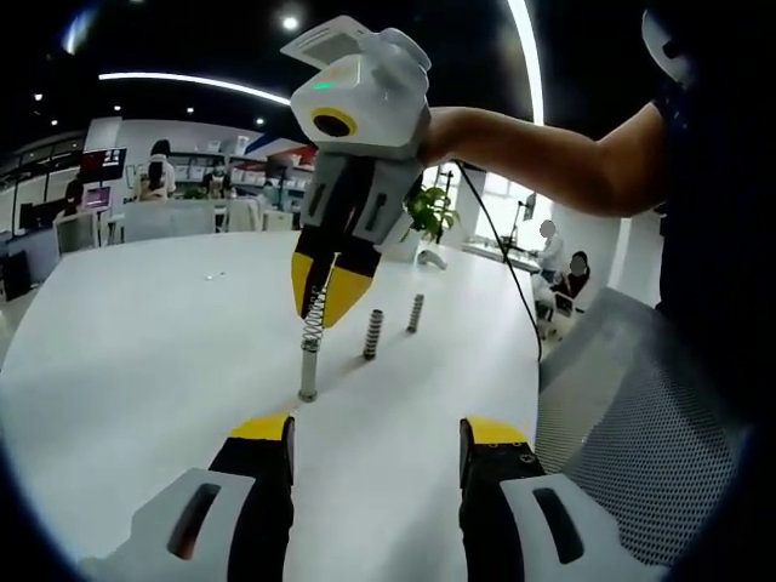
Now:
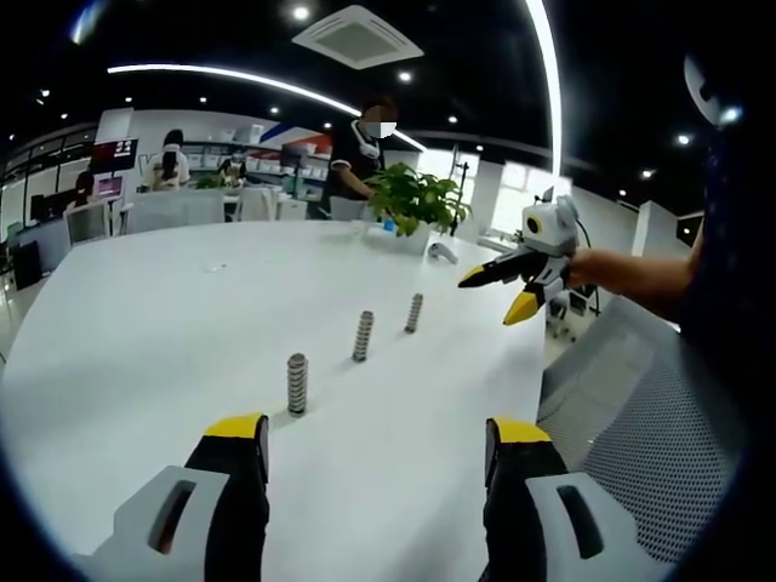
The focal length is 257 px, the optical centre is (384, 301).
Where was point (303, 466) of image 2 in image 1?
[331, 456]
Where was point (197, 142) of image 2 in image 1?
[183, 153]
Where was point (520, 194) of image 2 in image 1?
[503, 200]
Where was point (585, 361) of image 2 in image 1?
[577, 351]
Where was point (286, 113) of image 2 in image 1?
[271, 124]
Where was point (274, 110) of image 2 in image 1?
[260, 122]
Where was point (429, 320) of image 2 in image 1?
[427, 321]
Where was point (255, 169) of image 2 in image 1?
[240, 180]
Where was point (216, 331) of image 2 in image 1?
[225, 335]
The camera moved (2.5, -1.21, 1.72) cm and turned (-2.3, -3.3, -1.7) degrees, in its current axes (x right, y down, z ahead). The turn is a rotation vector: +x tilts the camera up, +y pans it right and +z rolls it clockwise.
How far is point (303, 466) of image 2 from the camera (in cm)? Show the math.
Same point in image 1: (331, 456)
Lens distortion: too large to triangulate
Depth by eye ≈ 14.9 cm
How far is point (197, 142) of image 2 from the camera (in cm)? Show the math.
Same point in image 1: (183, 153)
Lens distortion: too large to triangulate
Depth by eye ≈ 298.5 cm
